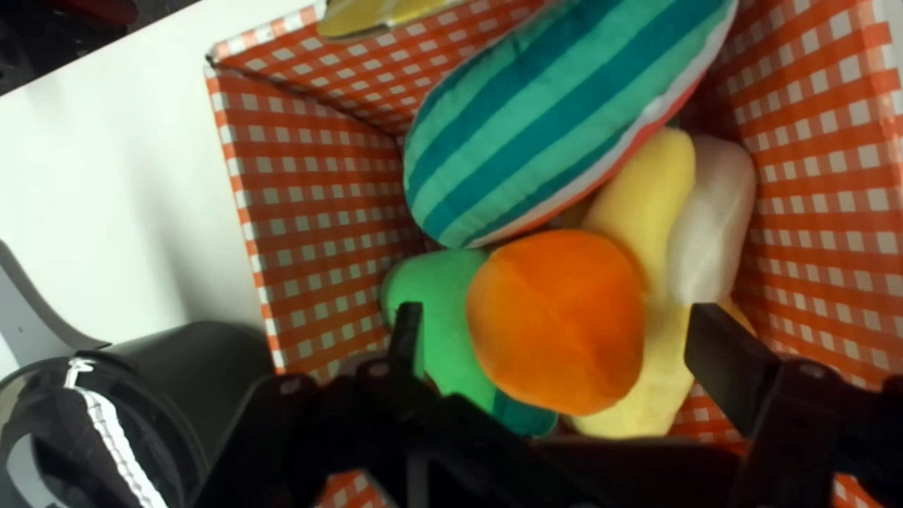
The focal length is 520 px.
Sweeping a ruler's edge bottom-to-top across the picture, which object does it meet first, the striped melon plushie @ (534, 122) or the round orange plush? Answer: The round orange plush
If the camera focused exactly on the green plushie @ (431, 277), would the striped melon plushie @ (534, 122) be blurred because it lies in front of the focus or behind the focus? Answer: In front of the focus
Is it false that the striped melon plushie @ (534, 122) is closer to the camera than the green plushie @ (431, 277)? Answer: No
